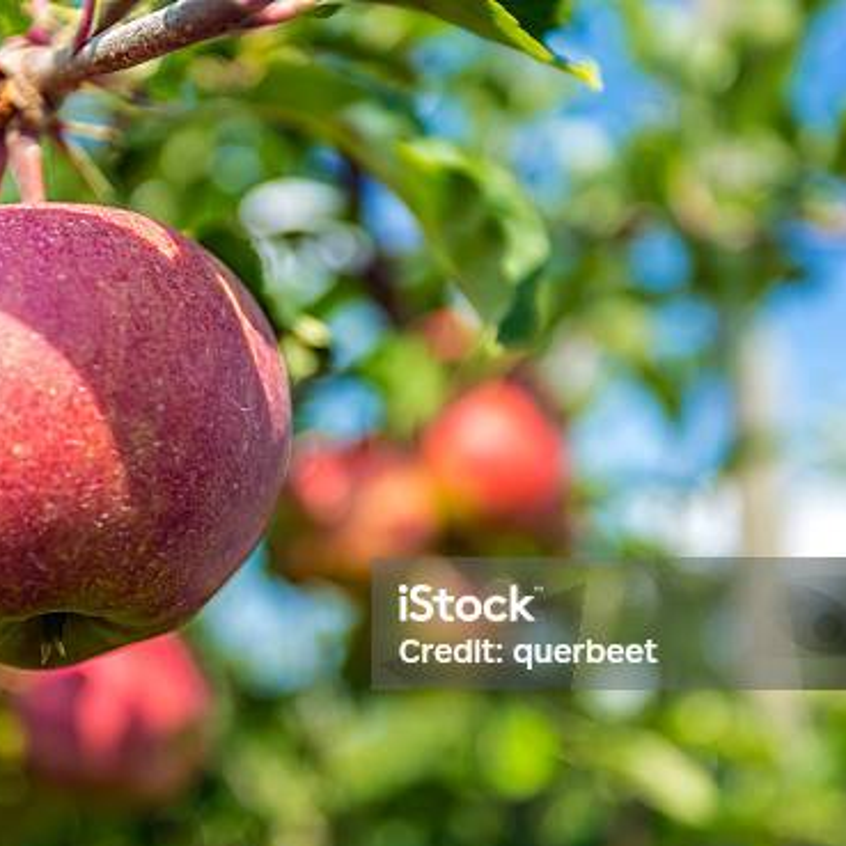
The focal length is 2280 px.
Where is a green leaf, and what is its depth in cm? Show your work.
Pixel: (420, 177)
Edge pixels: (271, 60), (533, 273)
Apparent span = sqrt((533 - 271)^2 + (273 - 60)^2) = 338 px
Real span: about 7.3 cm
Distance from the camera = focal length * real span / apparent span = 2280 * 7.3 / 338 = 49.2 cm
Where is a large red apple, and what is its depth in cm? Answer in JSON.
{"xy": [37, 434], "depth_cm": 37.9}
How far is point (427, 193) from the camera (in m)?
0.495
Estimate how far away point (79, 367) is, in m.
0.382
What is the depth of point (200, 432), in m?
0.385
